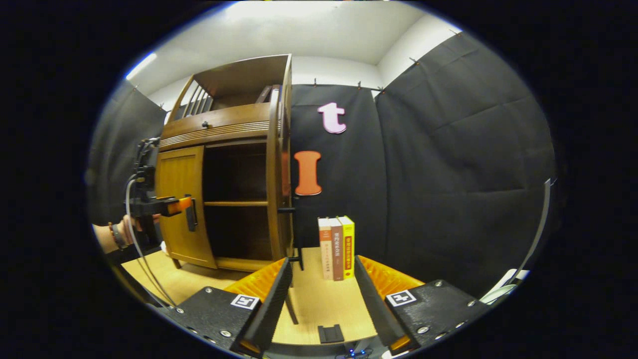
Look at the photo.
### Please estimate how far the light wooden table near (308,299) lies from the point at (326,180). Give it in millimeters.
about 810 mm

### Report the depth value at the point at (227,163). Give it in millimeters.
about 785 mm

### How far is the point at (259,247) away from the point at (396,205)? Give it in millimeters.
about 900 mm

### Straight-line distance, the point at (416,255) to the point at (327,187)? Give it in millimeters.
about 785 mm

